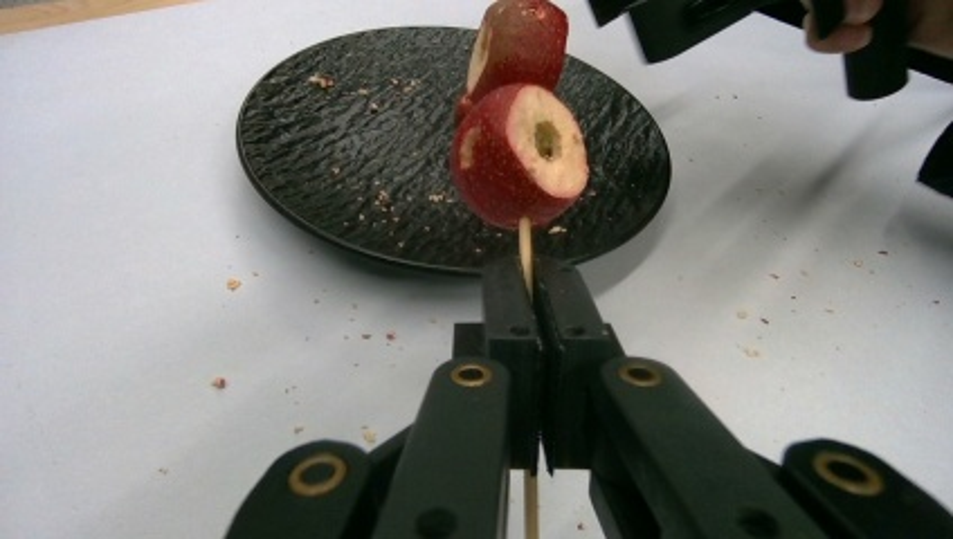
The estimated width of the red hollowed fruit slice at <518, 158> is 2.5 cm.
Measured in 3D, the distance from the red hollowed fruit slice at <518, 158> to the black plate at <342, 142> is 17.2 cm.
Along the camera's viewing axis, the black plate is 23.4 cm out.
